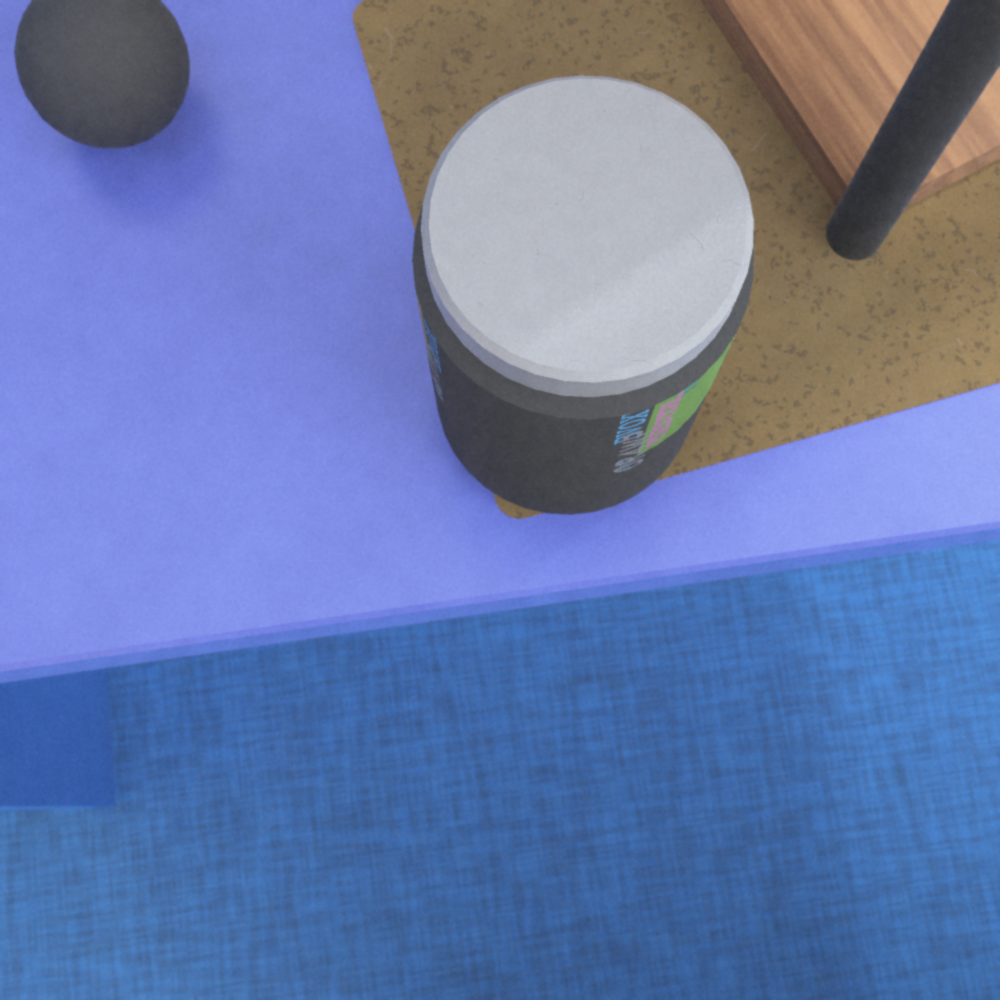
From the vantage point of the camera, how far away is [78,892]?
1.276 metres

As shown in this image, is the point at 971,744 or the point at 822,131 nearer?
the point at 822,131

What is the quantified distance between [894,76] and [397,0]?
180 mm

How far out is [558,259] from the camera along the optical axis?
0.301 meters

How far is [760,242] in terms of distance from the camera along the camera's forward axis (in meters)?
0.445

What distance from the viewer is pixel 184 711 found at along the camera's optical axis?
1317 mm

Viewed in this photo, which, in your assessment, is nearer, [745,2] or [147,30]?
[147,30]

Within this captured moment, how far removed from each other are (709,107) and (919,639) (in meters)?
0.986

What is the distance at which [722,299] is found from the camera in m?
0.299

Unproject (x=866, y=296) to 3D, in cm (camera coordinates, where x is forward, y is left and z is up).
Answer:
(44.0, -12.6, 7.0)

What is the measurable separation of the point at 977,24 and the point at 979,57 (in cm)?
1.2

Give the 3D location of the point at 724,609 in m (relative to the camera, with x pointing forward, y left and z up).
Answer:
(1.337, -0.236, -0.115)

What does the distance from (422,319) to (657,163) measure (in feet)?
0.235

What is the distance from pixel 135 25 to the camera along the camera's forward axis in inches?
16.13

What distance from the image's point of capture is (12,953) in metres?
1.263

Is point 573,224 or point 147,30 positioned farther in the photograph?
point 147,30

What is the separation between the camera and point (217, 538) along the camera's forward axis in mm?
422
